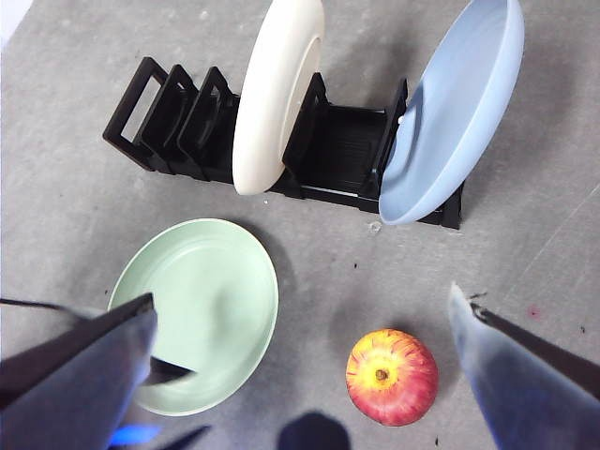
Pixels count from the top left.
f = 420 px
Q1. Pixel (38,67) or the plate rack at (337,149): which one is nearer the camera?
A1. the plate rack at (337,149)

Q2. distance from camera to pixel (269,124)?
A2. 32.1 centimetres

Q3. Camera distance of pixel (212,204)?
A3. 50.7 centimetres

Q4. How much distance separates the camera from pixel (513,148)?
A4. 41.3 centimetres

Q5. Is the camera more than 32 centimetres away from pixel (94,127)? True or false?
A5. true

